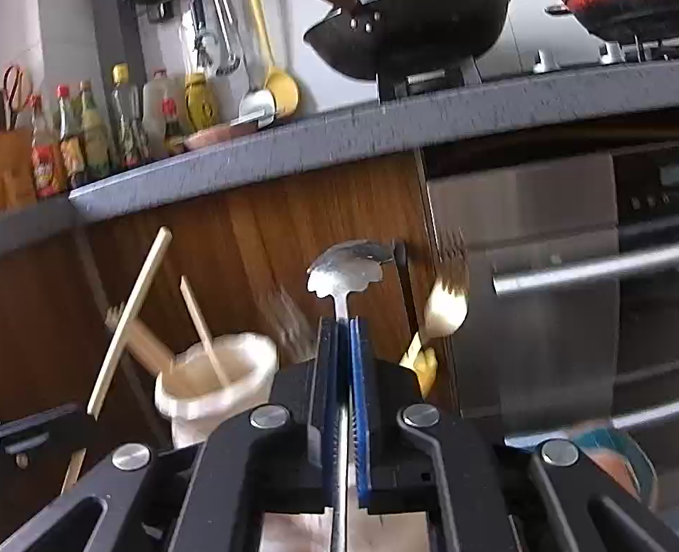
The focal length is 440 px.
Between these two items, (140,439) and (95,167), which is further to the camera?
(95,167)

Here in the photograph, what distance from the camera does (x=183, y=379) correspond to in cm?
27.8

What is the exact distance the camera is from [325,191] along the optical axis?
1.495 ft

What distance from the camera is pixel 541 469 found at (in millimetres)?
67

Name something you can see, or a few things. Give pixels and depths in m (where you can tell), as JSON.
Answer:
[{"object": "holder", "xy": [217, 379]}, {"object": "metal spoon", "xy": [348, 268], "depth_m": 0.141}, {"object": "steel oven", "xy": [665, 257], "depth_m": 0.354}, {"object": "black wok", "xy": [408, 23], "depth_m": 0.531}, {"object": "grey counter", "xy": [487, 100], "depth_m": 0.360}]

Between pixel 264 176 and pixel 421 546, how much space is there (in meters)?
0.361

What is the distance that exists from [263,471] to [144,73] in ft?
3.996

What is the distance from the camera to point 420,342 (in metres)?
0.247

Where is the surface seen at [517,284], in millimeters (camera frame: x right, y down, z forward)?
(172, 11, 402)

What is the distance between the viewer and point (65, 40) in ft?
2.711

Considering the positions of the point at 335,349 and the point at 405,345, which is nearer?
the point at 335,349

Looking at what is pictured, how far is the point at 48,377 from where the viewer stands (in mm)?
471

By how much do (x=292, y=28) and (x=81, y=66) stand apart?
56.2 cm

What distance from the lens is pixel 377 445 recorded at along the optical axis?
0.079 meters

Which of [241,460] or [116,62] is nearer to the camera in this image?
[241,460]

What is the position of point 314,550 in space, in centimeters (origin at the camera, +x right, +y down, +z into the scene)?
(-1.7, 19.2, 26.2)

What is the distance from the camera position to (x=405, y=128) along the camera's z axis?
1.269ft

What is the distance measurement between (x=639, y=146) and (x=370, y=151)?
28.9 centimetres
